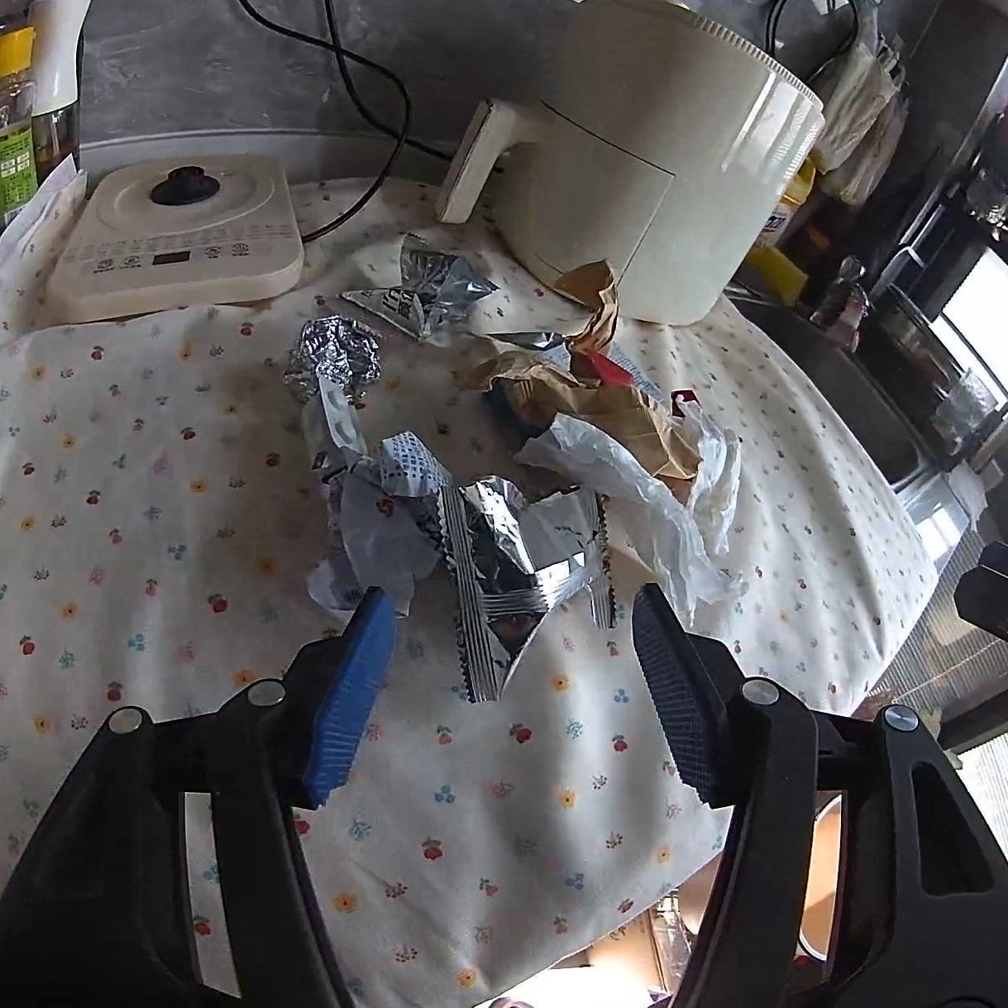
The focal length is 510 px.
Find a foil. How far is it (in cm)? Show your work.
Pixel: (439, 286)
Endpoints: (388, 323), (453, 254)
Size in pixels = √((453 - 388)² + (323 - 254)²) = 95 px
Physical size ≈ 5.1 cm
Distance from the camera = focal length · physical size / size in pixels = 510 · 5.1 / 95 = 27.4 cm
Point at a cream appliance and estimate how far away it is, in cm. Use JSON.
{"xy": [665, 136], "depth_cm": 28.0}
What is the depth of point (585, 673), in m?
0.197
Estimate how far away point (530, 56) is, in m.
0.395
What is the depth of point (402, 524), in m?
0.167
